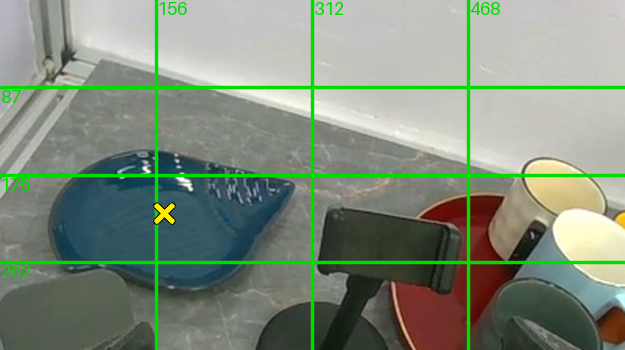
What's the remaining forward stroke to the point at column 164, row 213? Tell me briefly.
Roughly 0.296 metres ahead of the tips.
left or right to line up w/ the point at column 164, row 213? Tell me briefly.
Left, as far as I can tell.
